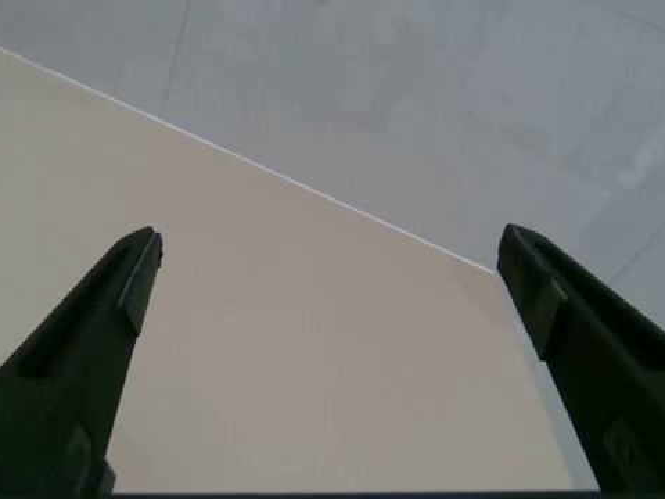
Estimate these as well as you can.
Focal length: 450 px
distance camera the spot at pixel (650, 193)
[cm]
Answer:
69.5 cm, roughly.
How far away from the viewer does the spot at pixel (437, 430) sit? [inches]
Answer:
The spot at pixel (437, 430) sits about 15.2 in away.
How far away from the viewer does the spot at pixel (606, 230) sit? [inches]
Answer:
28.9 in, roughly.
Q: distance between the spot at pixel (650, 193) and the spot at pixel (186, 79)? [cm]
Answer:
Roughly 73.0 cm.
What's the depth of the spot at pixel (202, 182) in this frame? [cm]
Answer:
I'd say 52.3 cm.
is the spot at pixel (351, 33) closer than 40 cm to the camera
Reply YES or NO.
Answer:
NO.
